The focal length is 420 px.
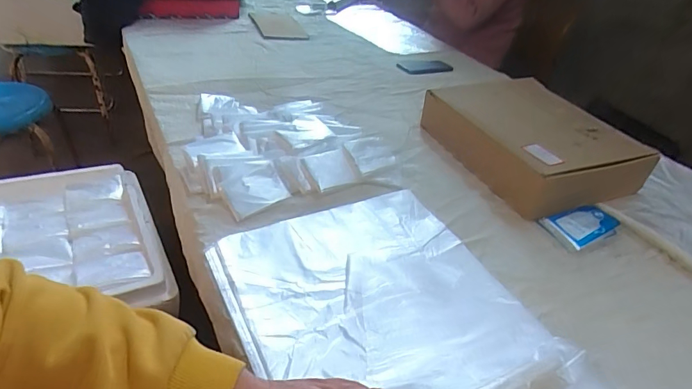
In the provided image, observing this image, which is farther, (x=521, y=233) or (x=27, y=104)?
(x=27, y=104)

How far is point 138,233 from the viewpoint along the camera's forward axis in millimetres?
628

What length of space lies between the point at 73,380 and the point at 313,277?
26.0cm

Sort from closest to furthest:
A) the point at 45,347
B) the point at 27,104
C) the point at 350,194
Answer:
the point at 45,347 → the point at 350,194 → the point at 27,104

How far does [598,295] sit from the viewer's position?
53.1cm

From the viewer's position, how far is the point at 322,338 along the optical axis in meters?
0.439

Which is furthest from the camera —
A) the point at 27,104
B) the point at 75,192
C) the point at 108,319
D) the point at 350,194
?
the point at 27,104

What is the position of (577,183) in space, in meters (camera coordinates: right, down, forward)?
(0.334, -0.016, 0.609)

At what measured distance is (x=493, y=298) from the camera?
0.505 metres

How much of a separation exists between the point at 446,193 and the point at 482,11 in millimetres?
861

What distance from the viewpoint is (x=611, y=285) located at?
0.550 meters

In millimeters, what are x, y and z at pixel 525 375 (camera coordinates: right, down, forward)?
(167, 169, 394)

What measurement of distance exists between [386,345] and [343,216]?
20.3 centimetres

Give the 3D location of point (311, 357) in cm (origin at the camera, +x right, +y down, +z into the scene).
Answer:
(-3.4, 16.2, 42.0)

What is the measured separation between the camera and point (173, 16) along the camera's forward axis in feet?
3.940

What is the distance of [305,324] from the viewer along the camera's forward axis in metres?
0.449

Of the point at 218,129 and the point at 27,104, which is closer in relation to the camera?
the point at 218,129

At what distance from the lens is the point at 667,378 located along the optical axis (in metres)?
0.449

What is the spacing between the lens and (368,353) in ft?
1.416

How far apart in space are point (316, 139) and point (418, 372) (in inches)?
15.02

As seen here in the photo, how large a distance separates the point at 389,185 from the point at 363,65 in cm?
49.9

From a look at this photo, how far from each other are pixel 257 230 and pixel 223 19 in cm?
88.2

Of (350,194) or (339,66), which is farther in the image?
(339,66)
